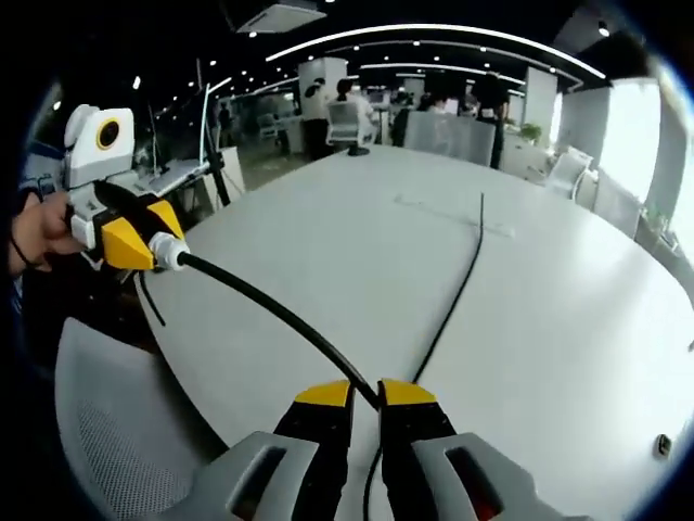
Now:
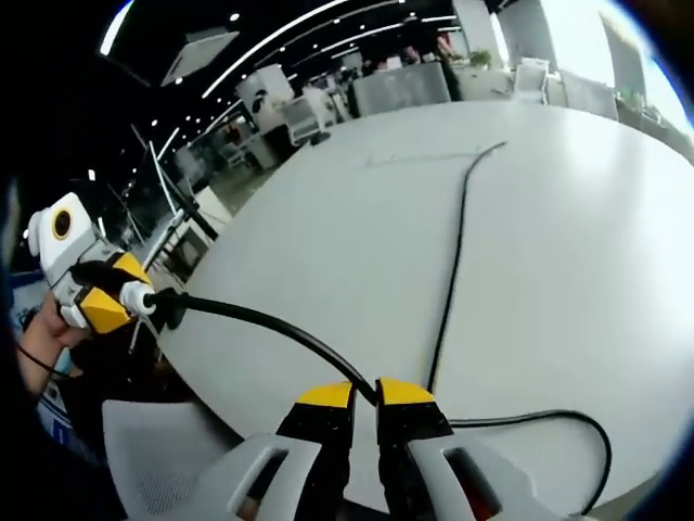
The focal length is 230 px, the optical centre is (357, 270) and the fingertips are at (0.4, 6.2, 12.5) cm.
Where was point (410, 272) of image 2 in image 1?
[405, 314]
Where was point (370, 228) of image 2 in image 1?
[379, 262]
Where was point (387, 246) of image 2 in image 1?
[390, 285]
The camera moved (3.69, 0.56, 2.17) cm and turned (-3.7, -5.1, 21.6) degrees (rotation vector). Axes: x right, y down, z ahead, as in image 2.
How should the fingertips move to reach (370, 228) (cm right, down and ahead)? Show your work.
Match in image 1: (379, 262)
Lens distortion: small
Corrected for the turn = (379, 262) rotated by (3.7, 5.1, -21.6) degrees = (392, 236)
Disparity in x = 392 - 370 = 22 px
Pixels from centre = 392 - 357 = 35 px
Depth = (focal length × move right - pixels from centre × move ahead) / disparity = (230 × 3.69 - 35 × 2.17) / 22 = (848.7 - 75.95) / 22 = 772.75 / 22 = 35.1 cm
Right of the camera = (x - centre x) × depth / focal length = (370 - 357) × 35.1 / 230 = 2.0 cm
Down from the camera = (y - centre y) × depth / focal length = (228 - 270) × 35.1 / 230 = -6.4 cm
Offset = (right, down, depth) - fingertips = (2.0, -6.4, 35.1) - (0.4, 6.2, 12.5) = (1.6, -12.6, 22.6) cm
Would the fingertips close on that exact spot? no
